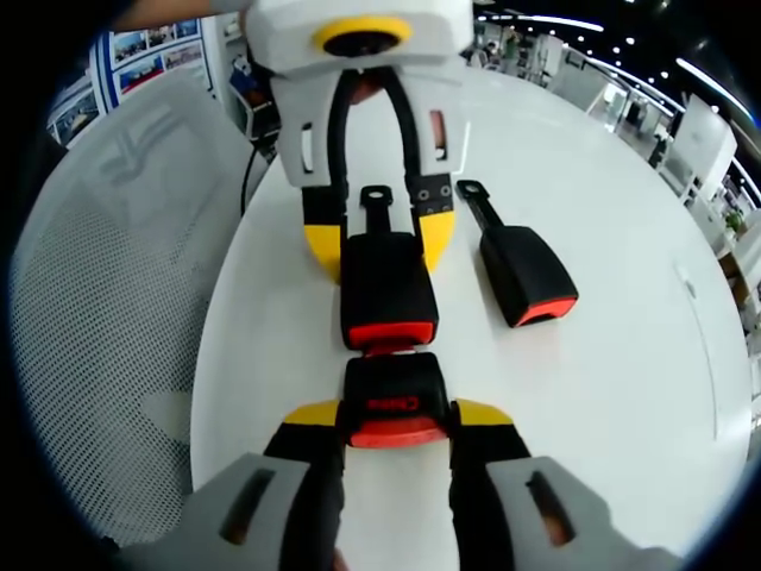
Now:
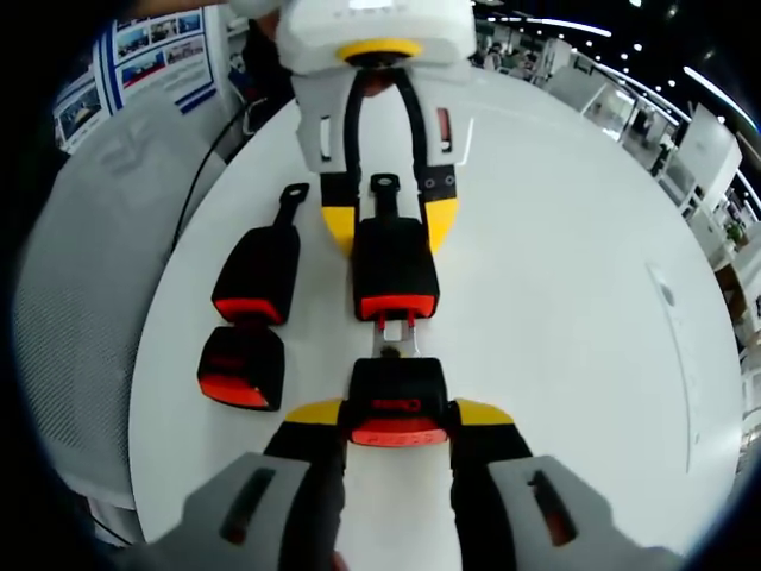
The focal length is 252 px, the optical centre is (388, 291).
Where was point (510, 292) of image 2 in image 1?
[598, 295]
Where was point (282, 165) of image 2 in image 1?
hidden
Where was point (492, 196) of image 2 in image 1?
[561, 205]
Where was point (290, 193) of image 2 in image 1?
[372, 193]
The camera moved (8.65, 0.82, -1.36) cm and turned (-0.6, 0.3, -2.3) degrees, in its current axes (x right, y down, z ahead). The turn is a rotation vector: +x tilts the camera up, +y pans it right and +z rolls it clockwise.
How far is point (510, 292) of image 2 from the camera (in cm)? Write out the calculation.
Same point in image 1: (598, 295)
Lens distortion: too large to triangulate
Depth ≈ 17.4 cm
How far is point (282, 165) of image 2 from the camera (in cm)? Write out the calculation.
Same point in image 1: hidden, so can't triangulate
Depth ≈ 25.9 cm
